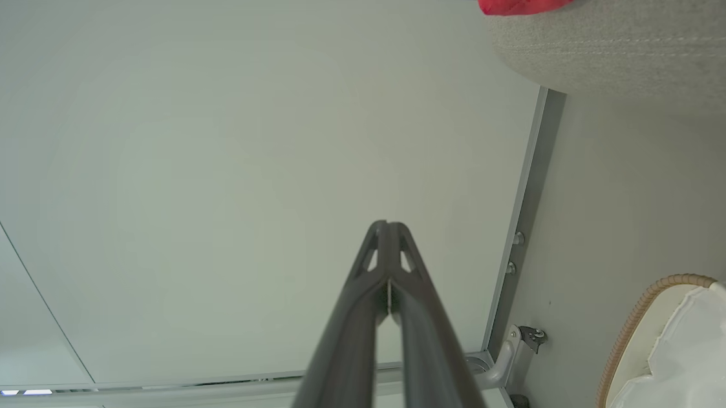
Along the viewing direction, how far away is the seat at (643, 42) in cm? 16.8cm
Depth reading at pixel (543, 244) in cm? 79.3cm
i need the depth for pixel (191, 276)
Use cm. 80.5cm
